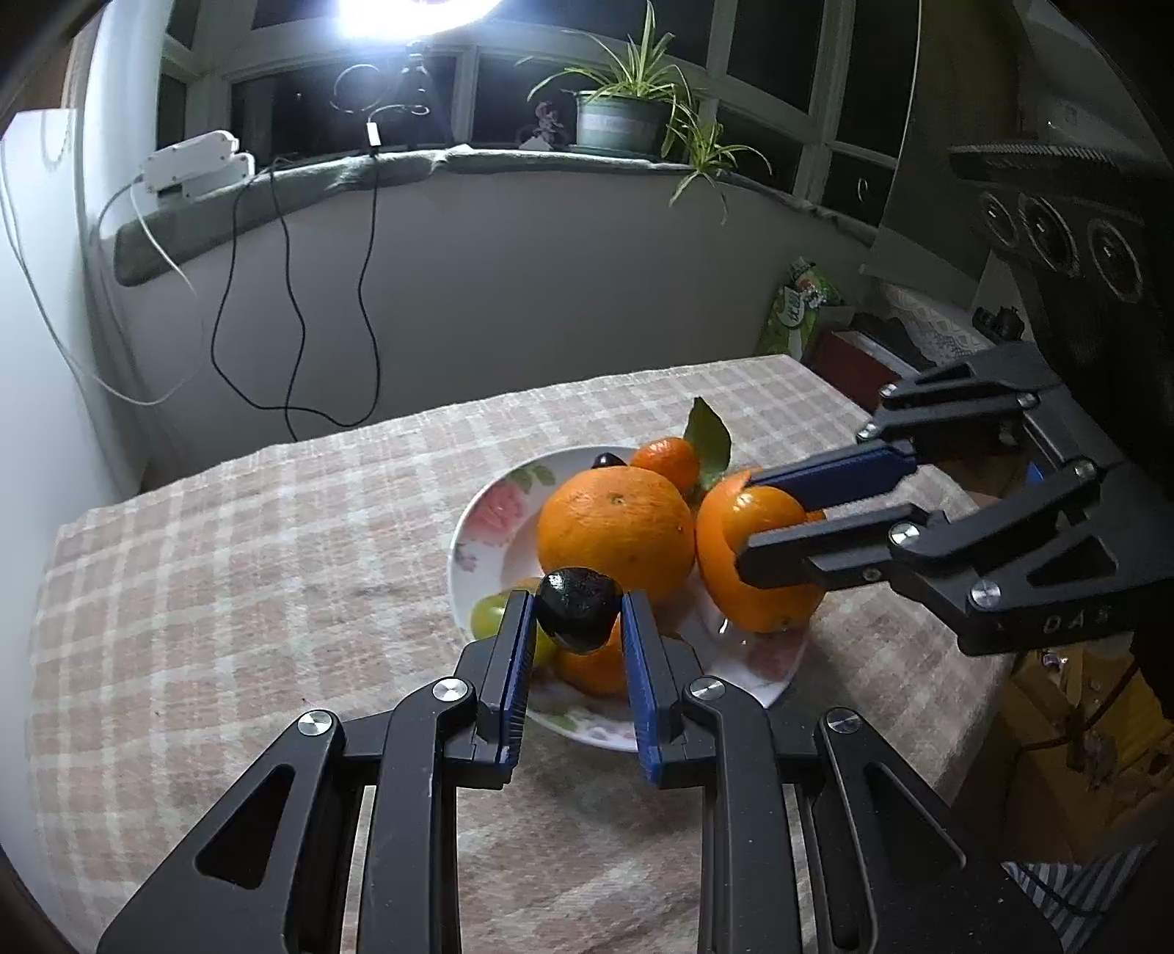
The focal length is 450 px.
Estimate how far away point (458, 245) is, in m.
0.498
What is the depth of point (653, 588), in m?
0.186
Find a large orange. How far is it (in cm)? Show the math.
Pixel: (613, 521)
Edge pixels: (543, 506), (693, 548)
Size in pixels = √((693 - 543)² + (548 - 506)²) = 156 px
True size ≈ 6.9 cm
Distance = focal length × true size / size in pixels = 450 × 6.9 / 156 = 19.9 cm
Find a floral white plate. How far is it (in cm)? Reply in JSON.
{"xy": [491, 555], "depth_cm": 21.3}
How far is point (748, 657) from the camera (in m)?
0.189
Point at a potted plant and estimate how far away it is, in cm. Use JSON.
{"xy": [637, 124], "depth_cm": 51.7}
